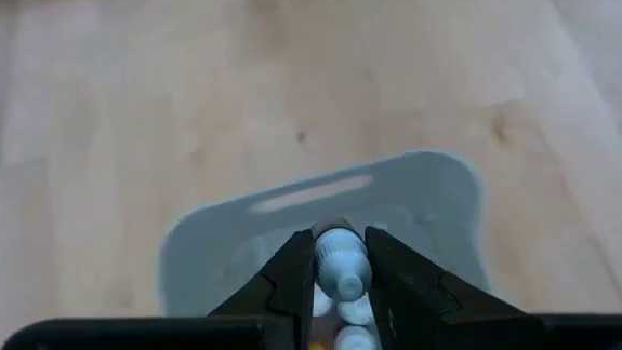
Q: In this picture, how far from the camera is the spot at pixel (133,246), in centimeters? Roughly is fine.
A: Looks like 22 centimeters.
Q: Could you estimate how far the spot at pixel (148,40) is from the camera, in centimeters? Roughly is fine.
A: The spot at pixel (148,40) sits about 25 centimeters away.
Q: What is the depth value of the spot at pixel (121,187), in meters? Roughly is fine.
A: Looks like 0.23 meters.
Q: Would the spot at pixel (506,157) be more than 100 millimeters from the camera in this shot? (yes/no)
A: yes
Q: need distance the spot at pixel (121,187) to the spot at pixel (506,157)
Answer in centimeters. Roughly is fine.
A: roughly 25 centimeters
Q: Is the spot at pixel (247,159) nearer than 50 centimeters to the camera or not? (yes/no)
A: yes
